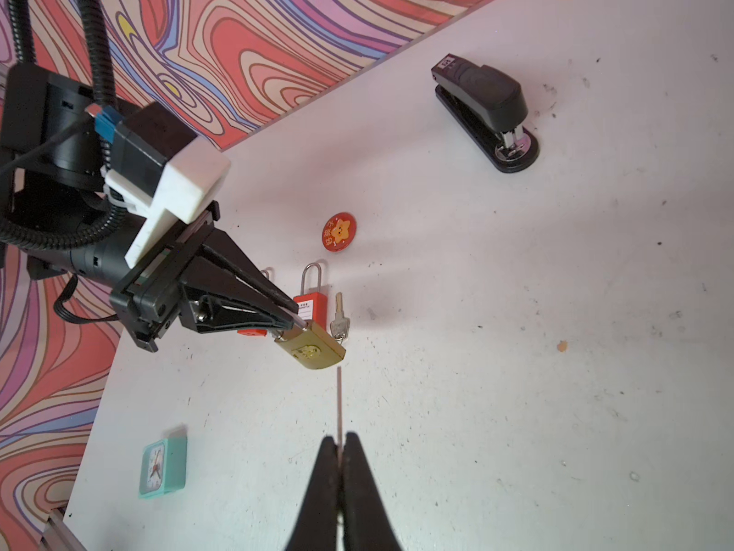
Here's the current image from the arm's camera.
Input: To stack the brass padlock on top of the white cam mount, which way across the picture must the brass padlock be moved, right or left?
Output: Left.
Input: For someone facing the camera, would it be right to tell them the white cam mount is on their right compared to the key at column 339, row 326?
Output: Yes.
